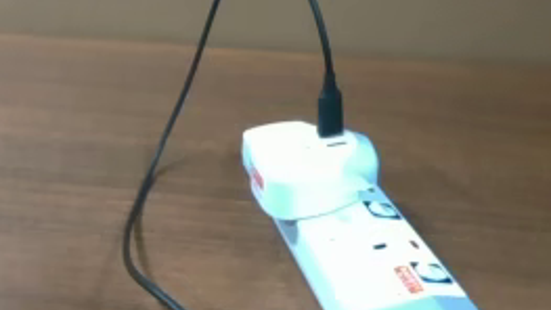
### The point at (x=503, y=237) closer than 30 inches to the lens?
yes

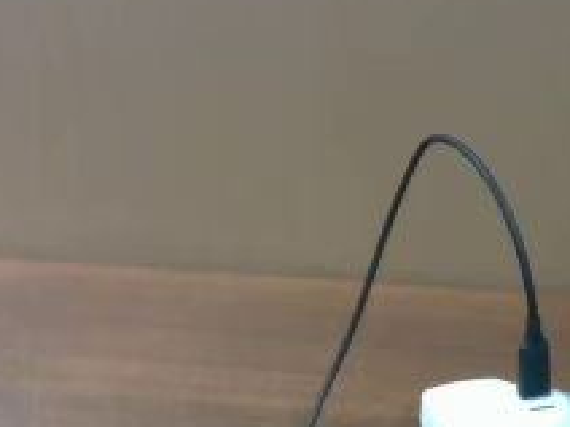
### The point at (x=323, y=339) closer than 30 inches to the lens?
yes

